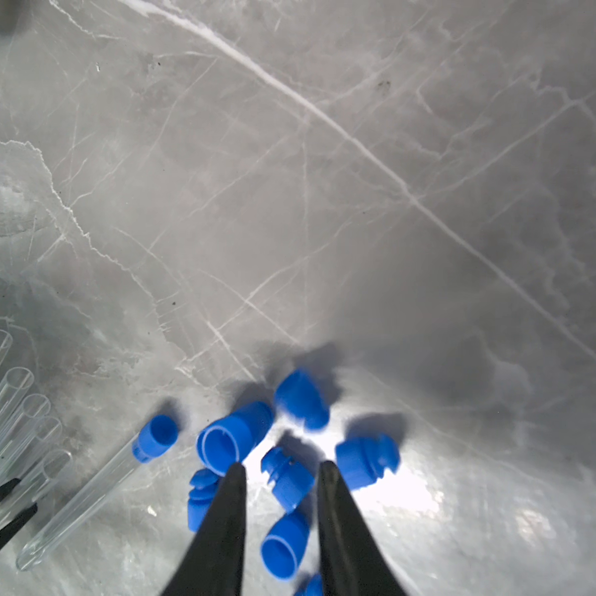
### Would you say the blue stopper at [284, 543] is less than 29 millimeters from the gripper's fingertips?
no

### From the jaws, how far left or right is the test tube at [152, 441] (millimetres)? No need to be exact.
I'd say 56 millimeters to the left.

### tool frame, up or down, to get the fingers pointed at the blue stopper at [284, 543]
Move the gripper down.

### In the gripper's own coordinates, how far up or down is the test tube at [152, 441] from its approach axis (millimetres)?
Shift 39 millimeters down.

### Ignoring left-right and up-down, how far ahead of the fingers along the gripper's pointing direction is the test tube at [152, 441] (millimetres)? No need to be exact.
About 46 millimeters along the axis.

